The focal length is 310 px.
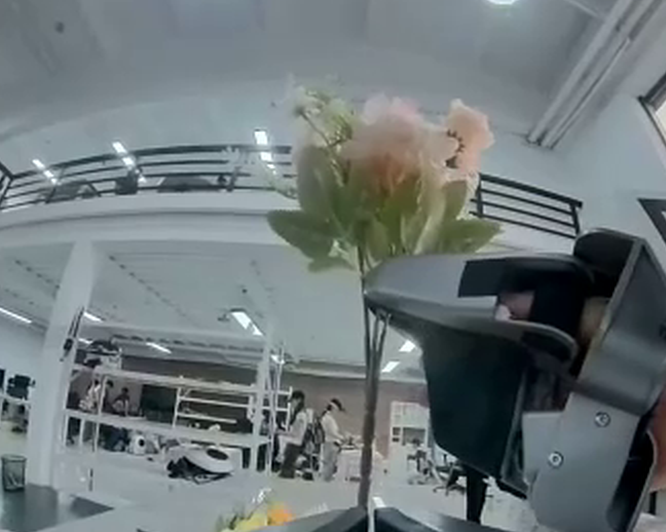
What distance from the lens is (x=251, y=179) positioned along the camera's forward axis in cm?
327.6

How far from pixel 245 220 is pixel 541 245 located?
8.666 ft

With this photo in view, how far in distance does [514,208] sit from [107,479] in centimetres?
506.5

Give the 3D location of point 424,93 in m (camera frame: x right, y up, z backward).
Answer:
(1.090, 2.250, -3.853)

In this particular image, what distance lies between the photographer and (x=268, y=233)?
268.3 centimetres

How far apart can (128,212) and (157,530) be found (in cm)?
309.1

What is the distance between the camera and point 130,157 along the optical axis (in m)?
3.506

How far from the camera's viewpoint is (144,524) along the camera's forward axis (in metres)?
0.339

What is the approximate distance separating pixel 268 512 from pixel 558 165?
189.82 inches

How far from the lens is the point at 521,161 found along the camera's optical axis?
3.664m

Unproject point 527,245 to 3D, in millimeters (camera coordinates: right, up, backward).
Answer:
(1727, 267, -2558)

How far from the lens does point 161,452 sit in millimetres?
5053

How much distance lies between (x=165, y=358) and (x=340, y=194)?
8.035 meters

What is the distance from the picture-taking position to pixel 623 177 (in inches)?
98.31

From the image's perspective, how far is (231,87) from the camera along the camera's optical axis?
13.853 feet

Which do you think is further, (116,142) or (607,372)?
(116,142)

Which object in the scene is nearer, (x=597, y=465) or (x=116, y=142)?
(x=597, y=465)

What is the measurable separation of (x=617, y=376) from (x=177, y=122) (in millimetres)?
6095

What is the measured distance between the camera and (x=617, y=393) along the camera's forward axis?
0.294ft

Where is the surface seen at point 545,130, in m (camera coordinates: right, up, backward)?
(2.645, 1.929, -3.571)
